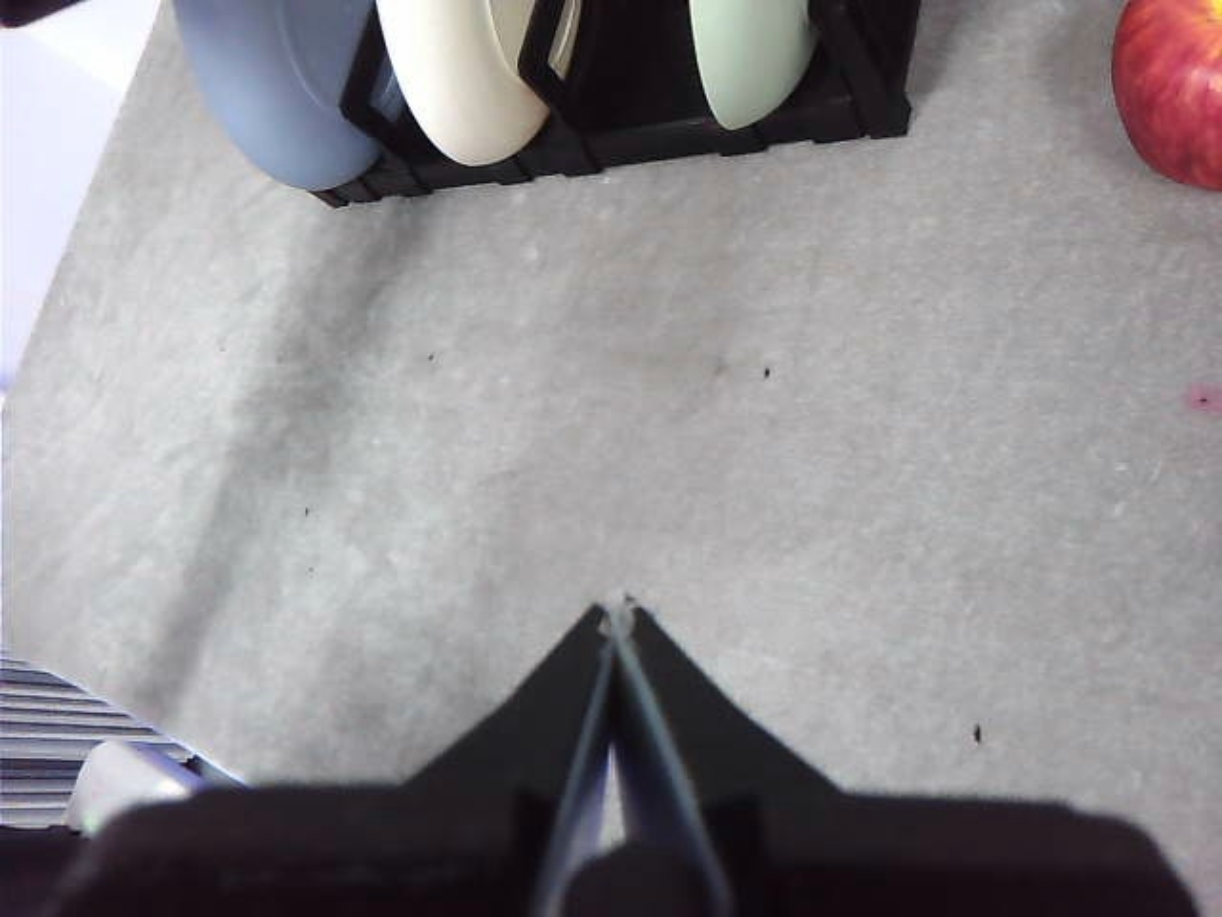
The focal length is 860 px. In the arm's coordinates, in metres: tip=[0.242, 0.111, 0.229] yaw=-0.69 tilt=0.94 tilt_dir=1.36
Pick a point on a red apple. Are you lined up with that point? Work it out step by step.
Red apple: at (1169, 39)
Going straight down, the gripper lands at: (965, 773)
Gap right in the image ≈ 0.107 m
Gap up in the image ≈ 0.202 m
Image right, in the arm's axes = (cos(yaw), sin(yaw)) = (cos(-0.69), sin(-0.69)) = (0.771, -0.637)
Image up, in the arm's axes = (-sin(yaw), cos(yaw)) = (0.637, 0.771)
Move = gap right × image right + gap up × image up = 0.107 × (0.771, -0.637) + 0.202 × (0.637, 0.771) = (0.211, 0.088) m
Target = tip + move = (0.242, 0.111) + (0.211, 0.088) = (0.453, 0.199) m
Distance to move = √(0.211² + 0.088²) = 0.229 m
Lined up (within 0.02 m)? 0.229 ≥ 0.02, so no
